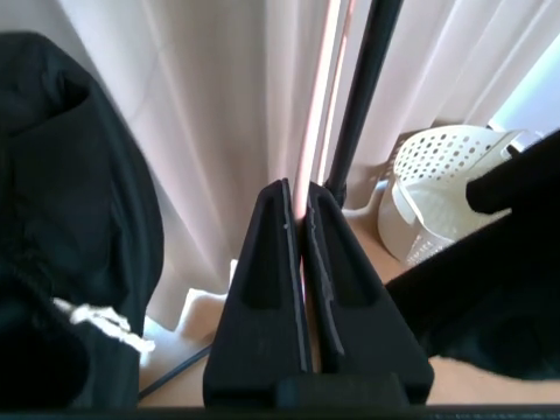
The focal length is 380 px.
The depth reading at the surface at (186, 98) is 56.6 centimeters.
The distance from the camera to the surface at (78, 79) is 31.7 centimeters.
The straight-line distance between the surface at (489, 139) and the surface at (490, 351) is 91.7 centimeters.
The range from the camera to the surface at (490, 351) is 42.1 centimeters.
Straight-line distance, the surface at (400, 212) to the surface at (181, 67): 73.5 centimeters.
